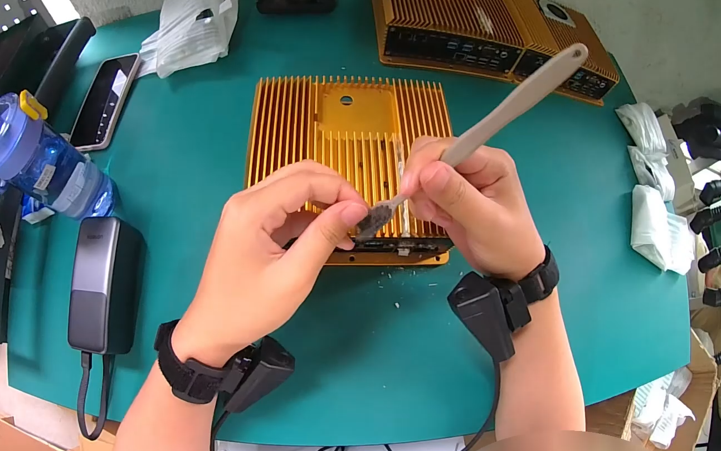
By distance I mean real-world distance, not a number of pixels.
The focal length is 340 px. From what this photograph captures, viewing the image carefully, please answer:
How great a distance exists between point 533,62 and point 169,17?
500 mm

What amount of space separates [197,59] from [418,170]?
0.332 metres

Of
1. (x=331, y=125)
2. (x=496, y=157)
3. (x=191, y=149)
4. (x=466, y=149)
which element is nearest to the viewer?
(x=466, y=149)

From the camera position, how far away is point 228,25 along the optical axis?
363mm

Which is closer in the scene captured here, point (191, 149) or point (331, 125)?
point (331, 125)

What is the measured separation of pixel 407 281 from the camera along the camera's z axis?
12.54 inches

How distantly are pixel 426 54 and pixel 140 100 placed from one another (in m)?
0.368

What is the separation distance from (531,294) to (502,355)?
5.0 centimetres

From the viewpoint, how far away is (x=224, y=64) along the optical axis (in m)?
0.383

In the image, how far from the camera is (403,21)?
34.9 centimetres

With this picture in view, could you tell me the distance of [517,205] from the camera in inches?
8.08

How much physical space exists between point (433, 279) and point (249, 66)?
33.3 centimetres

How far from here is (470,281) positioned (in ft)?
0.745

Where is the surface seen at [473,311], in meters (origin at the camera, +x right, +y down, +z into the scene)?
(0.075, 0.055, 0.213)

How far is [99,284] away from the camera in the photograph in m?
0.240

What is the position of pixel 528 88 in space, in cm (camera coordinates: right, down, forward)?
(9.0, -7.3, 15.6)

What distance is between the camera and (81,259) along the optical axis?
0.244 metres

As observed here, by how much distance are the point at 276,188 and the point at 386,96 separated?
7.09 inches

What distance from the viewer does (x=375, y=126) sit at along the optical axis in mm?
301

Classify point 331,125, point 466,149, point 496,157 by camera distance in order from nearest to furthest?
point 466,149 < point 496,157 < point 331,125

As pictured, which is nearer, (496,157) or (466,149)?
(466,149)

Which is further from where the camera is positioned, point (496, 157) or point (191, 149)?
point (191, 149)

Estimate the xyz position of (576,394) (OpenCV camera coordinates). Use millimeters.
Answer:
(196, 144, 233)
